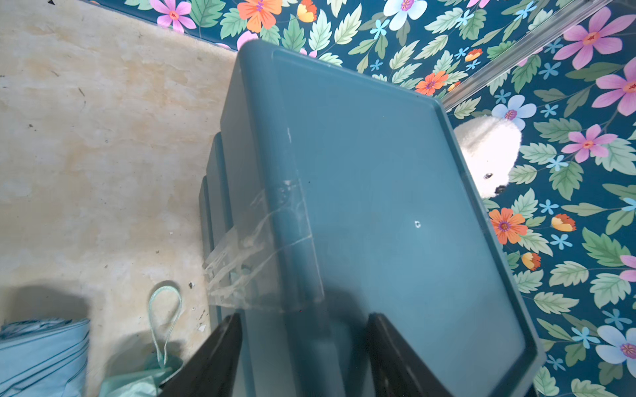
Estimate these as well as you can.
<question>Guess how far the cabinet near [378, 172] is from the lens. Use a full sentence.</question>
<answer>Looking through the camera, the cabinet near [378, 172] is about 13.3 cm away.</answer>
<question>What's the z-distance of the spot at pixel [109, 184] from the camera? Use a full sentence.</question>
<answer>The z-distance from the camera to the spot at pixel [109, 184] is 24.6 cm.</answer>
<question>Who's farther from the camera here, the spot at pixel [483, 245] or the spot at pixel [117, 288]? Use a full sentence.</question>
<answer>Between the spot at pixel [483, 245] and the spot at pixel [117, 288], the object deeper in the scene is the spot at pixel [117, 288].</answer>
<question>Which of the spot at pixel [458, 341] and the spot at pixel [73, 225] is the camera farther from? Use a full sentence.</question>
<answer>Of the spot at pixel [458, 341] and the spot at pixel [73, 225], the one farther from the camera is the spot at pixel [73, 225].</answer>
